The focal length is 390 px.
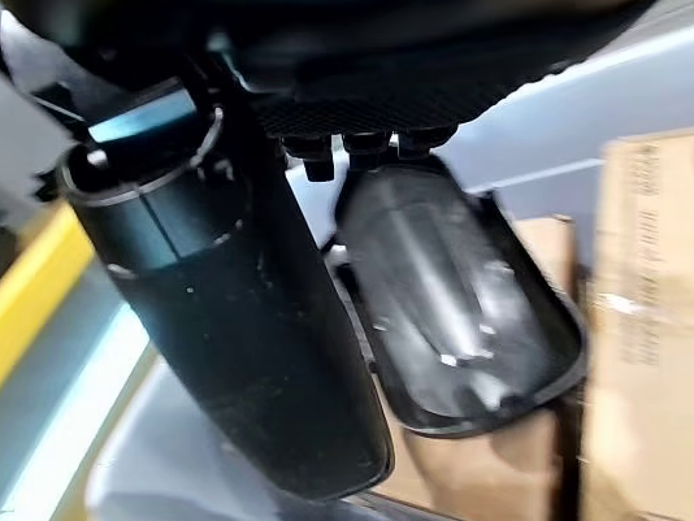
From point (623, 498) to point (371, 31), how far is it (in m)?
0.22

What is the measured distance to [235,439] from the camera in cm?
10.1

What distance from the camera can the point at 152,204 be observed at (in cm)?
6.3

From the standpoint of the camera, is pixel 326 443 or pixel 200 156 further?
pixel 326 443

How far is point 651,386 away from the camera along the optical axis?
19.5 cm

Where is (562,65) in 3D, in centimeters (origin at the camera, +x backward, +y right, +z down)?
(-6.7, 3.5, -3.2)

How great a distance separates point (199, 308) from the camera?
0.225 ft

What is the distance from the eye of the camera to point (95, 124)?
6.3 centimetres

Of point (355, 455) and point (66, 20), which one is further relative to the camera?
point (355, 455)

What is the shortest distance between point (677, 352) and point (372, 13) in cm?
22.5

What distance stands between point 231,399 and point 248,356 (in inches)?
0.60

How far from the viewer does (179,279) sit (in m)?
0.07

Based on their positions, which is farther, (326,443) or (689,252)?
(689,252)

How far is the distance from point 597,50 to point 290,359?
0.258 feet

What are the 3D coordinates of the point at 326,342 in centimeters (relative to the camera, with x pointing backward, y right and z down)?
(-9.2, -0.5, 2.0)

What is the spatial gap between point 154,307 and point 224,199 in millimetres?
24

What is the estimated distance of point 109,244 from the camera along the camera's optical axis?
6.7cm

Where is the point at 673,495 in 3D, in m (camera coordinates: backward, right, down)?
(-0.169, 0.138, 0.100)

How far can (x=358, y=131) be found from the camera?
0.08m

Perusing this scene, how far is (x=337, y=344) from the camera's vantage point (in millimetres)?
98

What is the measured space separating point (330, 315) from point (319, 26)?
6.0 cm

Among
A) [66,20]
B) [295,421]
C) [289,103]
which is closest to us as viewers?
[66,20]

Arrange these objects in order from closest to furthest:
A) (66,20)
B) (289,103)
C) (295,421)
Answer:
(66,20) < (289,103) < (295,421)
